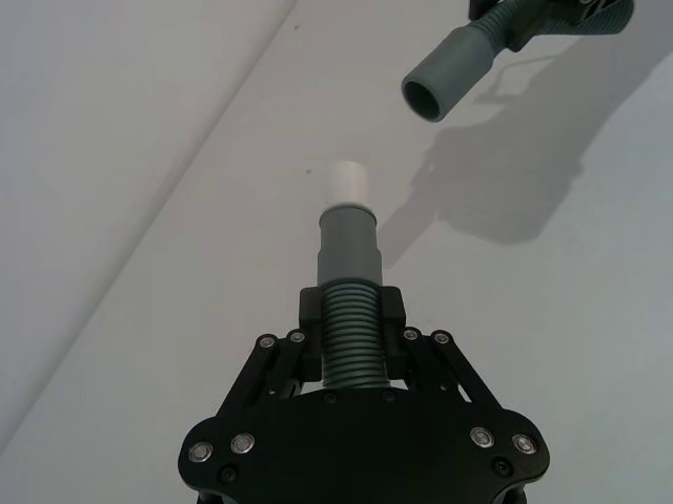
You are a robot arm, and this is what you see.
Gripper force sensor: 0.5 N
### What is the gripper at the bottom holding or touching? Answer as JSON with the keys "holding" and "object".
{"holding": true, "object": "grey-green ribbed hose with a smooth cuff and a white tip"}

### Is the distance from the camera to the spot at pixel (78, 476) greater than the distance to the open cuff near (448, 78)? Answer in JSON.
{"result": true}

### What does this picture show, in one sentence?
A black gripper holds a ribbed grey-green hose with a white tip, while a second hose with an open end appears at the upper right against a pale background.

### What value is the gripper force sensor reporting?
0.5 N

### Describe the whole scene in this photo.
A black robotic gripper reaches up from the bottom of the view, gripping a grey-green ribbed hose with a smooth cuff and a white piece at its tip. At the upper right, another grey-green hose with an open end is held by a dark device. The background is plain and pale, with a soft shadow on the right.

